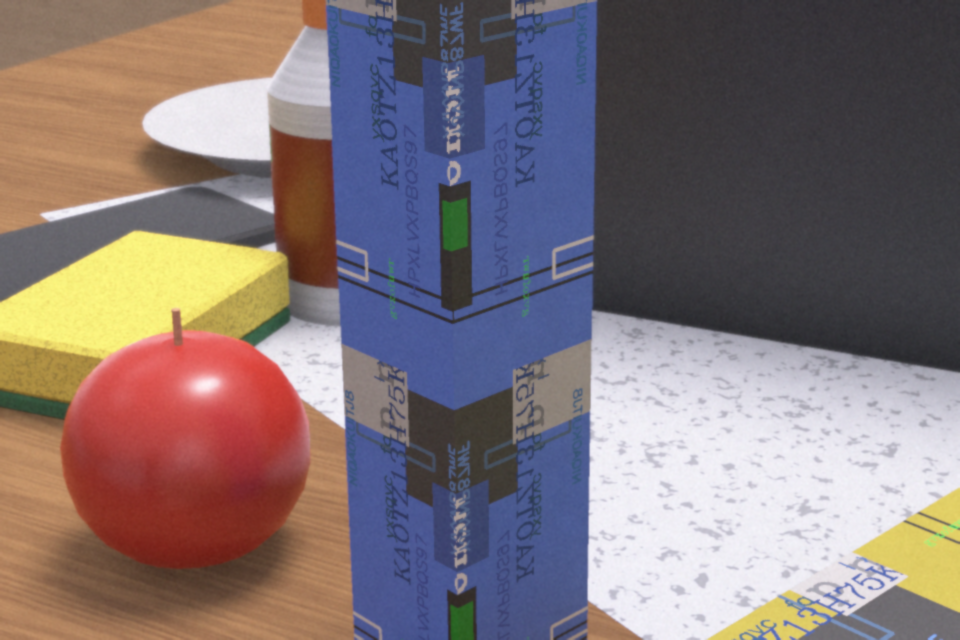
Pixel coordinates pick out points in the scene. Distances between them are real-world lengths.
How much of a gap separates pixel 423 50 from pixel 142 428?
0.481 ft

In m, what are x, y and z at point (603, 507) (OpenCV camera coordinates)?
(0.036, 0.055, 0.511)

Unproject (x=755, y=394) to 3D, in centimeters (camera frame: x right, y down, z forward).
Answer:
(9.3, 2.5, 58.3)

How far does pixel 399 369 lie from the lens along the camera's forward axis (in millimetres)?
388

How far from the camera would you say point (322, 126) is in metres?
0.614

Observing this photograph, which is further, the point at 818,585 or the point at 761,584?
the point at 761,584

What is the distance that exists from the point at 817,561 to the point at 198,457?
0.567ft

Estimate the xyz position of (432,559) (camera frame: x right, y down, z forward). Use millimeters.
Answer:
(-11, 55, 399)

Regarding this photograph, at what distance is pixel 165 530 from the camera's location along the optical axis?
45.1cm

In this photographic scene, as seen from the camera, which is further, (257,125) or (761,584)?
(257,125)

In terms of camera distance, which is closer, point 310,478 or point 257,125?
point 310,478

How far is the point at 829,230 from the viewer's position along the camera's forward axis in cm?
60.1

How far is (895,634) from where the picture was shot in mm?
374

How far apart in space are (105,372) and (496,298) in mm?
136

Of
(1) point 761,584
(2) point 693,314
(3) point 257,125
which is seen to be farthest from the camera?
(3) point 257,125

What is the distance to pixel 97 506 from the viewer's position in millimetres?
455

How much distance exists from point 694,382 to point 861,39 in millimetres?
128

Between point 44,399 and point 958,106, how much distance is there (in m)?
0.316

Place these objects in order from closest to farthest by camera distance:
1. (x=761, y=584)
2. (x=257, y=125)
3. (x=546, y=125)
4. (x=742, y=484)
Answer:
(x=546, y=125) → (x=761, y=584) → (x=742, y=484) → (x=257, y=125)

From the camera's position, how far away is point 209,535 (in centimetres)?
45.5

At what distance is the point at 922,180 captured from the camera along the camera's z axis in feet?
1.903

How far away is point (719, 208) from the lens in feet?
2.024

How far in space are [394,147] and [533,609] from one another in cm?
12.1
